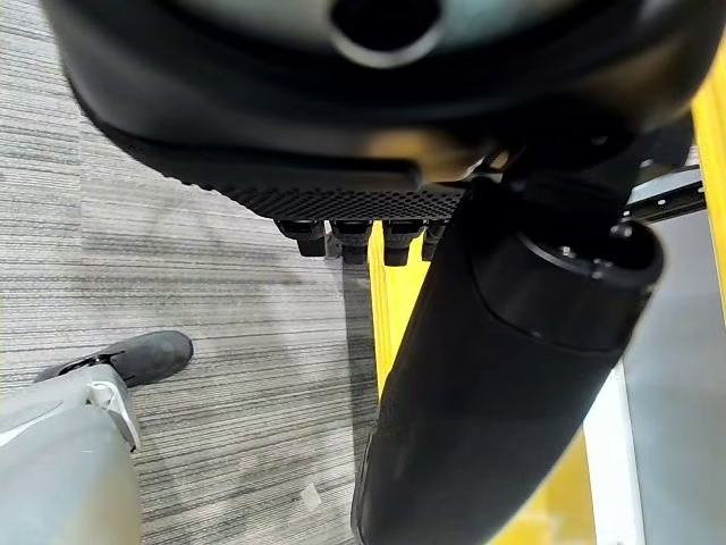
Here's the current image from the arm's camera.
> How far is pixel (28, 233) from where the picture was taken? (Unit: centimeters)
44.7 centimeters
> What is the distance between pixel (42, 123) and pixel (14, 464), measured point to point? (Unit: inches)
20.6 inches
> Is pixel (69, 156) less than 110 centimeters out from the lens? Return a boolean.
True
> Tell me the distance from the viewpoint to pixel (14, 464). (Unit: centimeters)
15.4 centimeters
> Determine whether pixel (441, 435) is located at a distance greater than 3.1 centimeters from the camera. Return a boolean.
True
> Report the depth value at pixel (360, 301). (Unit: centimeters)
68.0 centimeters
